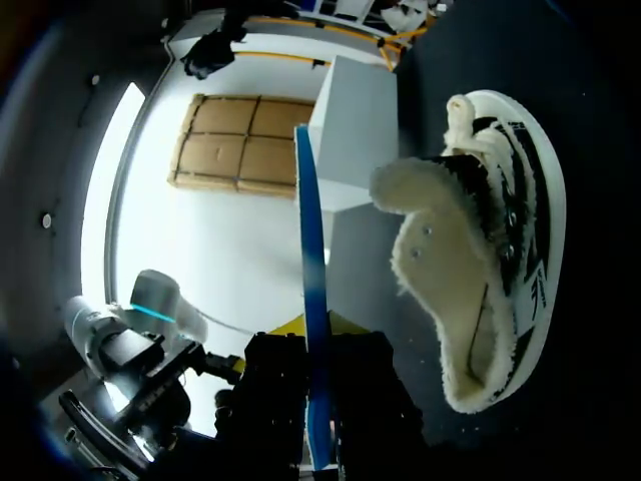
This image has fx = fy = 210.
Quick one: depth of the thin blue strip near (x=311, y=300)? Answer: 8.5 cm
Please give distance of the thin blue strip near (x=311, y=300) from the white box near (x=357, y=130). Answer: 32.9 cm
In this picture, how far from the camera is the shoe near (x=490, y=262)? Answer: 6.1 cm
